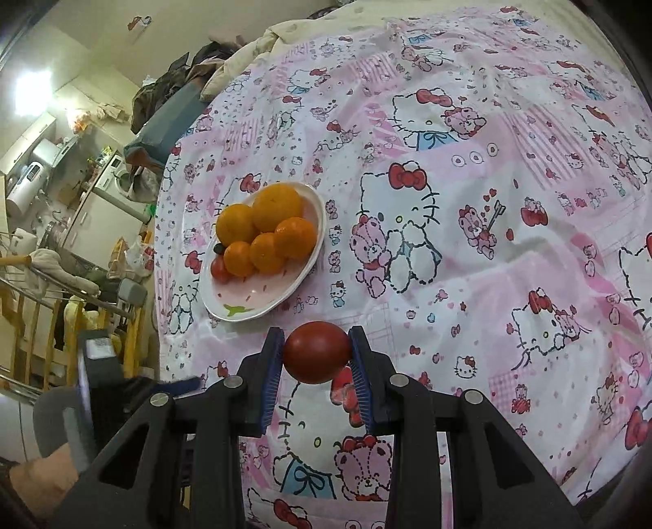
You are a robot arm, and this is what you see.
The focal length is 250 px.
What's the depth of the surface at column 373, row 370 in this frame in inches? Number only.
3.4
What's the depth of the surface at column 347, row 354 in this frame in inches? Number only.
4.3
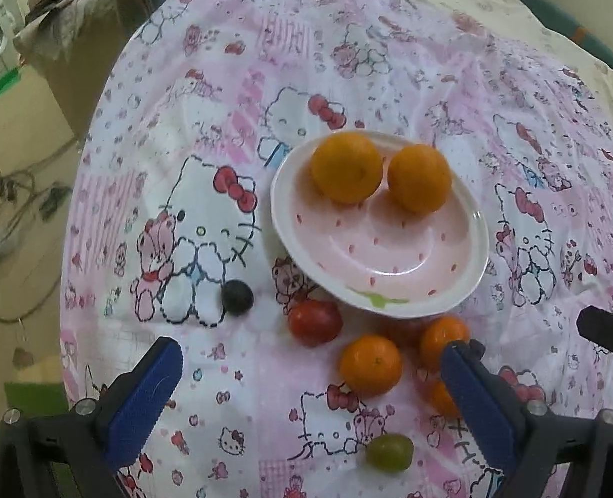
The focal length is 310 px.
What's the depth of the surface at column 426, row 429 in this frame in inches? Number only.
7.3
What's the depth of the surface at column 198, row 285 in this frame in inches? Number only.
8.1
